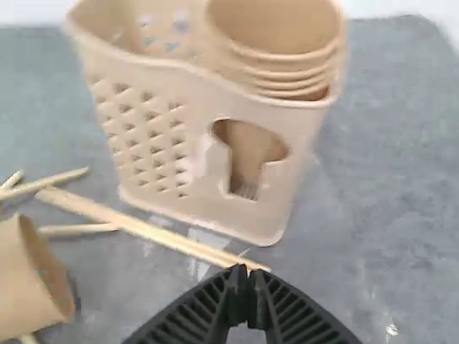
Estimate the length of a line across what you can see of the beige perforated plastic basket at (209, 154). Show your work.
Physical span ≈ 13.9 cm
Opposite edges: (84, 70), (306, 157)
Apparent span = sqrt((306 - 84)^2 + (157 - 70)^2) = 238 px
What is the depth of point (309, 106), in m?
0.20
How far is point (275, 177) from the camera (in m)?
0.26
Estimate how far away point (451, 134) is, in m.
0.41
